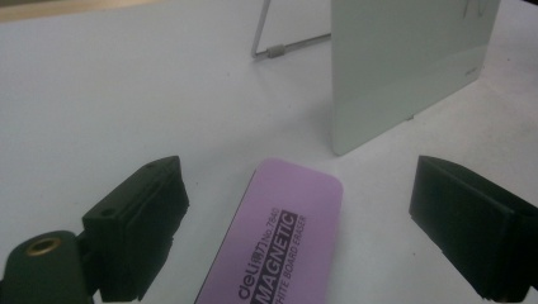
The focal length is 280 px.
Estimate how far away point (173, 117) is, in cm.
22.0
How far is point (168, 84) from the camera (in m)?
0.245
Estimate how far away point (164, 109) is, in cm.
22.5
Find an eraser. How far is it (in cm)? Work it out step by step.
Location: (272, 264)
Opposite edges: (228, 229), (332, 247)
Apparent span = √((332 - 228)² + (247 - 229)²) = 106 px
Actual span ≈ 5.1 cm
Distance = focal length · actual span / apparent span = 280 · 5.1 / 106 = 13.5 cm
